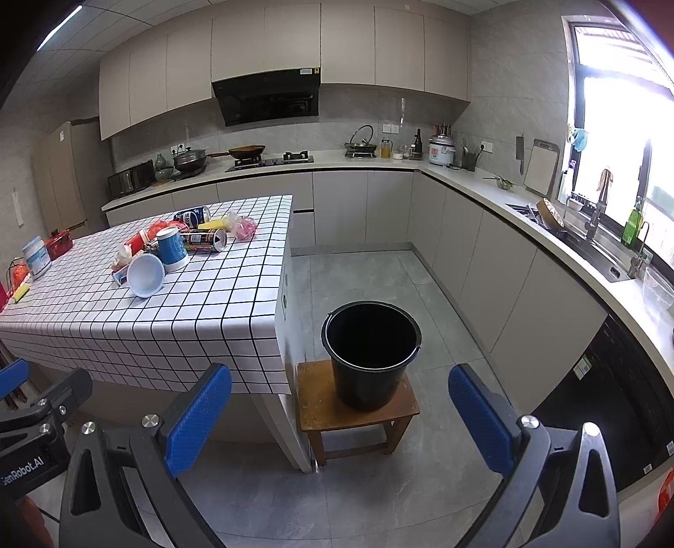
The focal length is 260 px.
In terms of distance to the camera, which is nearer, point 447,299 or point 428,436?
point 428,436

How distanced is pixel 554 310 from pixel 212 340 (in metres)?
1.13

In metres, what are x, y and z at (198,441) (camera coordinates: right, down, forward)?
(-0.057, 0.062, 0.081)

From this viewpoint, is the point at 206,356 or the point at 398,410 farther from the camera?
the point at 398,410

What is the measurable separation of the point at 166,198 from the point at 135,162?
95.4cm

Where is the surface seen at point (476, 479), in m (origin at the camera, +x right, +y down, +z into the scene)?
(0.600, 0.813, 0.770)

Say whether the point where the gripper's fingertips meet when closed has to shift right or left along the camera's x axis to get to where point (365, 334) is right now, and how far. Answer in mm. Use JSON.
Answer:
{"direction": "right", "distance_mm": 82}

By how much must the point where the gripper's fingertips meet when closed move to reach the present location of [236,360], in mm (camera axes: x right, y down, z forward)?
(-171, 81, 273)

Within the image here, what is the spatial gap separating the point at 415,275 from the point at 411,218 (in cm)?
52.1

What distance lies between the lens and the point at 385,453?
3.080 feet

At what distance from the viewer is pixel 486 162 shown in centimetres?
170.7

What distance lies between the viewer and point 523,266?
927mm

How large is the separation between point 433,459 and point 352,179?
1911mm

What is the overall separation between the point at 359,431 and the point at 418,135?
2.31 meters

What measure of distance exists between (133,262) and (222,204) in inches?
21.35

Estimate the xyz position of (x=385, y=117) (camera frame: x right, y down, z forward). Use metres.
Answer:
(0.456, -1.648, 2.039)

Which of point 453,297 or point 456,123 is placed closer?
point 453,297

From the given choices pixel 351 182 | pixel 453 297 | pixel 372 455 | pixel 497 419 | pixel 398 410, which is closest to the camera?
pixel 497 419

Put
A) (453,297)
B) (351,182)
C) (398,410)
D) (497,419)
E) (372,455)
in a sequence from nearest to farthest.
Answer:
(497,419) → (398,410) → (372,455) → (453,297) → (351,182)

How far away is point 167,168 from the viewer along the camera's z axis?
1.93 metres

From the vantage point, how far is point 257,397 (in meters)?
0.51

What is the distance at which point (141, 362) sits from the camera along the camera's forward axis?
15.30 inches

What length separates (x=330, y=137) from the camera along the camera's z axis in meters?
2.14

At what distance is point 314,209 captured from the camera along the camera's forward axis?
202.2cm

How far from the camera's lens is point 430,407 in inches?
43.71

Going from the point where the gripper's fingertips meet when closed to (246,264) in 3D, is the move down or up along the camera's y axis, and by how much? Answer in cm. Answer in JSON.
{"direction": "up", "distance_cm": 8.9}

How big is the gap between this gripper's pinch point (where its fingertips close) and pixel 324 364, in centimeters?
74.1
